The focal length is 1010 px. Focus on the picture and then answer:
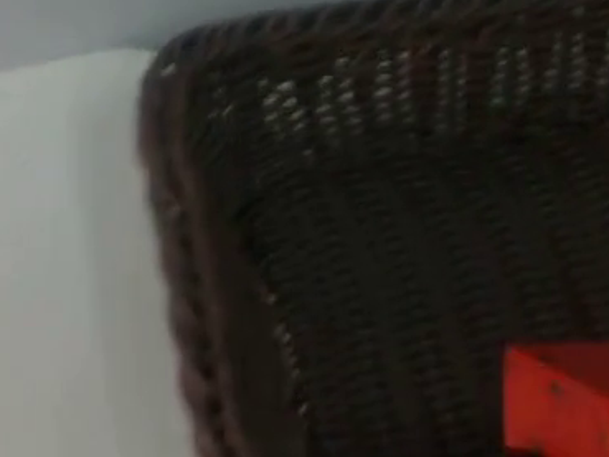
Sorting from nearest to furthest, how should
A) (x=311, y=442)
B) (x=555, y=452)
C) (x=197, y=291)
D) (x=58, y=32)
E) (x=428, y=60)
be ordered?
1. (x=555, y=452)
2. (x=197, y=291)
3. (x=311, y=442)
4. (x=428, y=60)
5. (x=58, y=32)

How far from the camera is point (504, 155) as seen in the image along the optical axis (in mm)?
406

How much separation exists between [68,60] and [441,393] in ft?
0.680

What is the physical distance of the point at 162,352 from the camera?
0.372 m

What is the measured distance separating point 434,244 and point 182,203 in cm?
10.9

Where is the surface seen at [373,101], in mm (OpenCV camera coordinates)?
(26, -48, 384)

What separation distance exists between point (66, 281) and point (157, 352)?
0.145ft

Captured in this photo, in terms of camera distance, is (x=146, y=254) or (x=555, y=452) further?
(x=146, y=254)

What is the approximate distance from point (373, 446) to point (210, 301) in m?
0.084

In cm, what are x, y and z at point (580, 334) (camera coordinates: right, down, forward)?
(10.2, 3.9, 36.8)

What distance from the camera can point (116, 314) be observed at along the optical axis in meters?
0.378

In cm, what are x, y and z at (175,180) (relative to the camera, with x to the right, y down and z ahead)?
(-4.1, -1.5, 32.4)

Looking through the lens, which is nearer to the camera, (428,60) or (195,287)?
(195,287)

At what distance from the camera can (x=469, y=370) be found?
1.179 feet

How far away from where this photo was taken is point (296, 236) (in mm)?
380

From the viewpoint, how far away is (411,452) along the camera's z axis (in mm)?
344

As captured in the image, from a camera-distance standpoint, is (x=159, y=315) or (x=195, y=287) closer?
(x=195, y=287)

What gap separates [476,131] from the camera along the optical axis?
15.98 inches

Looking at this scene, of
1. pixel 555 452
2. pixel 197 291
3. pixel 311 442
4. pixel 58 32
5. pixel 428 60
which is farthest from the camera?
pixel 58 32

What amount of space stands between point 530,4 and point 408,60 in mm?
49

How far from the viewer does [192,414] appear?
291 mm

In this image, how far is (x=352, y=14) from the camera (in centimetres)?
36.1

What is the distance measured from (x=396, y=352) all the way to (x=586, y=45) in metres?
0.142
